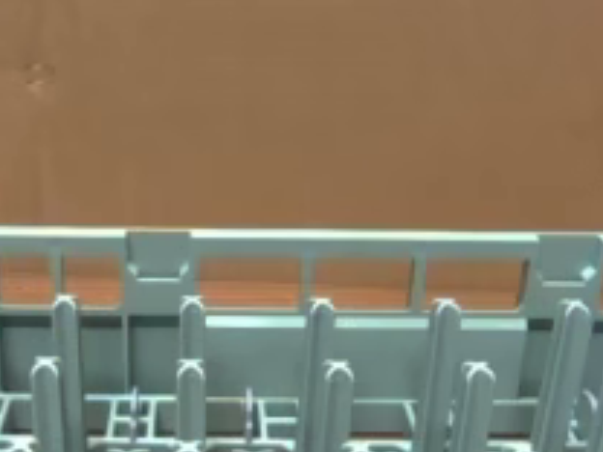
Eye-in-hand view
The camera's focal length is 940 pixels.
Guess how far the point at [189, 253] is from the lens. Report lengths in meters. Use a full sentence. The point at [189, 253] sits 0.425 m from the camera.
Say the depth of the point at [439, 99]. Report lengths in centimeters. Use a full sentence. The depth of the point at [439, 99] is 59.9 cm.
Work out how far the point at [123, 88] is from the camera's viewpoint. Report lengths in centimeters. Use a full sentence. The estimated depth of the point at [123, 88] from the camera is 58.5 cm.
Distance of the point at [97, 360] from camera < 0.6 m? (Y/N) Y
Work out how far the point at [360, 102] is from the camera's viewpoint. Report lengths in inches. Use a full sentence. From the viewpoint of this photo, the point at [360, 102] is 23.5 in away.
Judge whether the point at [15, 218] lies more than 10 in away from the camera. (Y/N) Y
